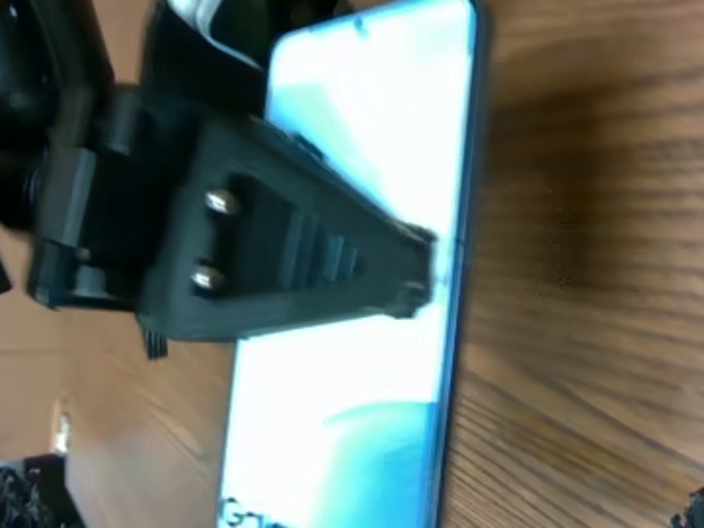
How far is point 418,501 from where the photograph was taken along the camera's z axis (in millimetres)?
135

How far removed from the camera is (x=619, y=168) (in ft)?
0.668

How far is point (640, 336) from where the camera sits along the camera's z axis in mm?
197

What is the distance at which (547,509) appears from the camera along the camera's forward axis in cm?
22.6

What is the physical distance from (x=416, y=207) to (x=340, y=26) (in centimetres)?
6.0

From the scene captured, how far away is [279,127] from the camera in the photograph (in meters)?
0.186

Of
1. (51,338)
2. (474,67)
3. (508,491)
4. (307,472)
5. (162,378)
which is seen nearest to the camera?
(474,67)

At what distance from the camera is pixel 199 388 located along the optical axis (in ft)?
1.598

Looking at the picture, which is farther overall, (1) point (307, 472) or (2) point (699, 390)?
(2) point (699, 390)

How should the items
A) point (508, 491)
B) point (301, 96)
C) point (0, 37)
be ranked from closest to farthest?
point (301, 96), point (0, 37), point (508, 491)

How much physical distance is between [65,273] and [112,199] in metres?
0.024

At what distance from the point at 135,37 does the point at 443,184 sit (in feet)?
1.737

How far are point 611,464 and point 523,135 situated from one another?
12.1 centimetres

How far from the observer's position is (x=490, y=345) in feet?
0.813

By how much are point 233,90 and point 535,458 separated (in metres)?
0.169

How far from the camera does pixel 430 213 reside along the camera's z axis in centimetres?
14.0

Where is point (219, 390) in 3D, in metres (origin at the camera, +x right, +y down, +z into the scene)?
(-0.095, 0.092, 0.460)

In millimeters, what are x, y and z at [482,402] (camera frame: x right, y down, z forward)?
(53, 56, 251)

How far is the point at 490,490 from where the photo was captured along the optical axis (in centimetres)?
24.8

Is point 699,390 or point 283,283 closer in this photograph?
point 283,283

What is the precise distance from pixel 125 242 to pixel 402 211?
0.275 ft

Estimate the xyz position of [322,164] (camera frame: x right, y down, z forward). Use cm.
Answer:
(-0.7, -2.6, 16.6)

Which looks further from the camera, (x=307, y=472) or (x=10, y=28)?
(x=10, y=28)
